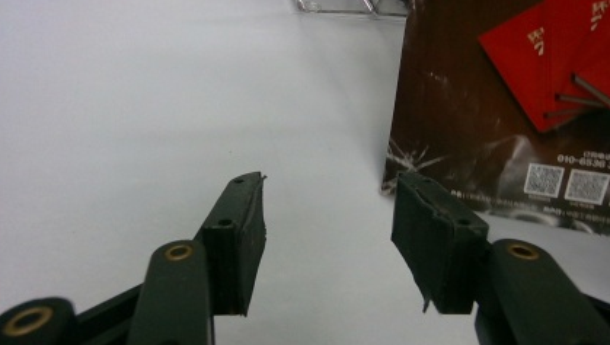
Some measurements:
Input: Estimate the camera's range to the spot at (473, 159).
A: 20 cm
B: 11 cm
C: 68 cm
D: 37 cm
Output: A
Input: farther from camera: the spot at (60, 57) or the spot at (245, 274)?
A: the spot at (245, 274)
B: the spot at (60, 57)
Output: B
Input: More than 30 cm between the camera and the spot at (150, 157)?
A: Yes
B: No
Output: B
Input: What's farther from the viewpoint: the spot at (334, 291) or the spot at (341, 166)?
A: the spot at (334, 291)
B: the spot at (341, 166)
Output: B
Input: Is the spot at (398, 261) more distant from the camera than 8 cm?
A: No
B: Yes
Output: B
